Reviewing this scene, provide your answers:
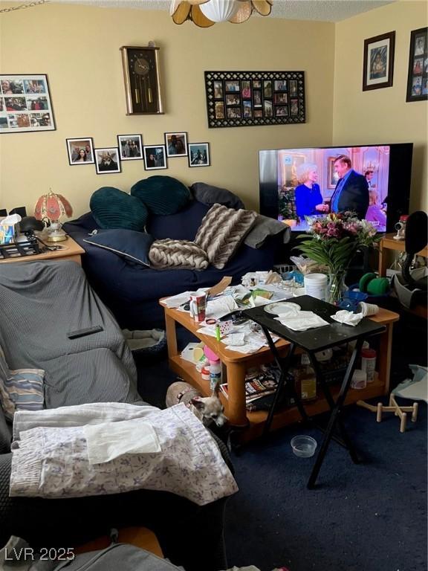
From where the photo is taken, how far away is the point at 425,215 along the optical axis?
2789mm

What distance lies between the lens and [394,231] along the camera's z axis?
3711 millimetres

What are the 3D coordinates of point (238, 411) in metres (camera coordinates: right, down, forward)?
(0.11, 0.56, 1.99)

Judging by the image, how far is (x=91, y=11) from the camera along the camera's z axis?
11.4 ft

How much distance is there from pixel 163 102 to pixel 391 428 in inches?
121

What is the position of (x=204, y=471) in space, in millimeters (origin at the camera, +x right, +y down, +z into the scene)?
(-22, 450, 1089)

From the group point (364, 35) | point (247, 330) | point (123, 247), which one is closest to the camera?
point (247, 330)

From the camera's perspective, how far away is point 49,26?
11.1 ft

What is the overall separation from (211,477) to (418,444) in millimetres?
1349

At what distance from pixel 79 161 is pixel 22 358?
2.10 meters

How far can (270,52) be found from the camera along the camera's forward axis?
4129mm

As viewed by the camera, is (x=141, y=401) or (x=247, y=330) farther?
(x=247, y=330)

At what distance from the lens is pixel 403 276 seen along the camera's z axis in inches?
116

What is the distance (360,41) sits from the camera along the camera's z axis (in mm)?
4074

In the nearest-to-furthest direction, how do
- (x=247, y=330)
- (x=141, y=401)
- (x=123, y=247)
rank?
(x=141, y=401)
(x=247, y=330)
(x=123, y=247)

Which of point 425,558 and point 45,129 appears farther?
point 45,129

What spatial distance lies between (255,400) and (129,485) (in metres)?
1.21

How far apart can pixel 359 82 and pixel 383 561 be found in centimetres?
395

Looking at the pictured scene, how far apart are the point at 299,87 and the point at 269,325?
10.8 ft

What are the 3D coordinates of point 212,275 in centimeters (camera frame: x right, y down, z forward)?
(-1, -7, 326)

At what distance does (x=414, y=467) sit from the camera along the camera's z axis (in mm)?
1898

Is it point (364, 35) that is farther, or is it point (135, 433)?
point (364, 35)

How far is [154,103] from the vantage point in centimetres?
376
